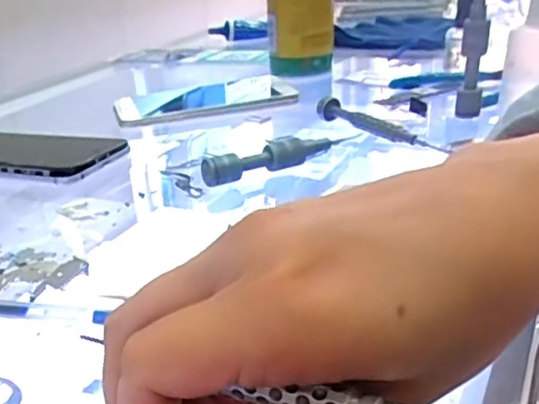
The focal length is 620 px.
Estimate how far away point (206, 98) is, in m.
0.53
